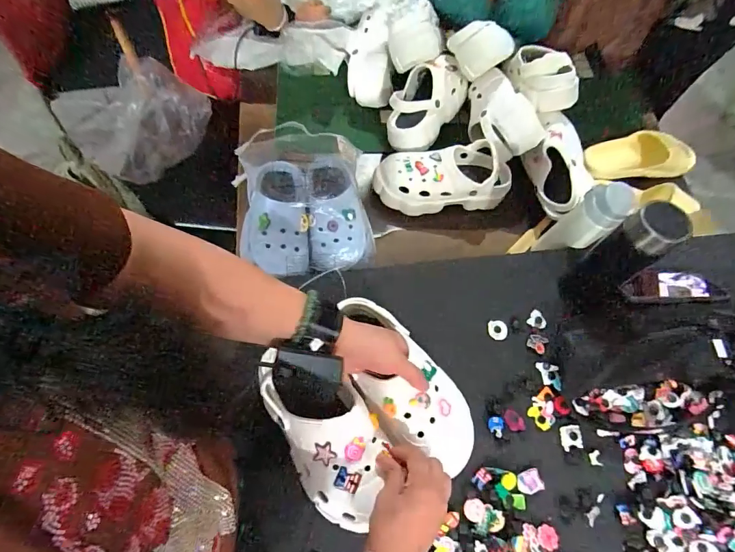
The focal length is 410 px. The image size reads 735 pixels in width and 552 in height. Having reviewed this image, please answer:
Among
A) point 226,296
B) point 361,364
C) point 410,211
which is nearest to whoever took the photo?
point 226,296

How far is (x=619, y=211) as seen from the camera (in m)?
0.619

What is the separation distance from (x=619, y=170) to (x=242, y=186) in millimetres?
794

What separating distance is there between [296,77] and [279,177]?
0.336 metres

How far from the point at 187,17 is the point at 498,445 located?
1.057 m

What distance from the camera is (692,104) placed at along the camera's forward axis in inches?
64.77

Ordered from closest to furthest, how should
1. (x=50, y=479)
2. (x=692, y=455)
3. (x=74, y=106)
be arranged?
(x=50, y=479)
(x=692, y=455)
(x=74, y=106)

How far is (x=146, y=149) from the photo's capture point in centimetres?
114.1

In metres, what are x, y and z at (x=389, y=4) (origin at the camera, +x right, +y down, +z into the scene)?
(0.043, -0.521, 0.789)

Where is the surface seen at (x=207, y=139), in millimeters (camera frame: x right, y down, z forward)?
(-440, -376, 1130)

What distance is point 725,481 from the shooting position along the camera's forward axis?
53.1 cm

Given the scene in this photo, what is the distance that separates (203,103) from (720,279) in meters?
1.194

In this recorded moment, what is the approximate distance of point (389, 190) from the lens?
0.801 meters

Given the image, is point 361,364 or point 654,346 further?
point 654,346

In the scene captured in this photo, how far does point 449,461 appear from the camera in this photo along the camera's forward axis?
0.493m

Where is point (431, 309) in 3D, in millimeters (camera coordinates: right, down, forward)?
(101, 52, 649)

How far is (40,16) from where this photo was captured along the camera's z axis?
1.131m

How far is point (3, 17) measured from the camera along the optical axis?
114.7 cm

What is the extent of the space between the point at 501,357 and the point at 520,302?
9.4 cm

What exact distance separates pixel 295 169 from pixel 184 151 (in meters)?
0.567

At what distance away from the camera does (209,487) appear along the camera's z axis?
1.032 ft

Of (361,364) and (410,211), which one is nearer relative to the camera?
(361,364)

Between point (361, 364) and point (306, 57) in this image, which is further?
point (306, 57)
